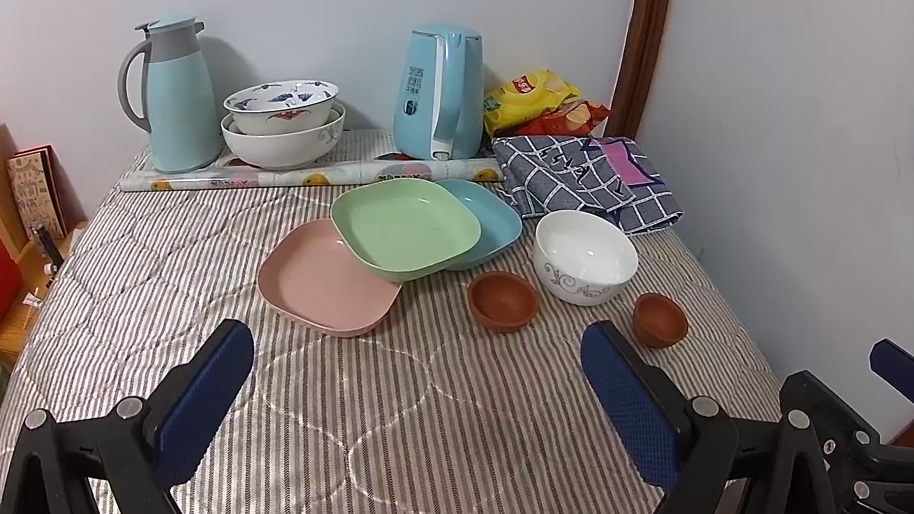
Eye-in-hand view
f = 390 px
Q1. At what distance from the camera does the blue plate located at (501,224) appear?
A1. 48.1 centimetres.

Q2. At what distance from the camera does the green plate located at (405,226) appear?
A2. 43.5 centimetres.

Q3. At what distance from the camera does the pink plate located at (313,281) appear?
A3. 39.6 centimetres.

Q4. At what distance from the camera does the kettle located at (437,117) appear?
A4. 54.6 centimetres.

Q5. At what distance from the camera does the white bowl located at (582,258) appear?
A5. 43.1 centimetres.

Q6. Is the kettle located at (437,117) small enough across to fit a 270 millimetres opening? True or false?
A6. True.

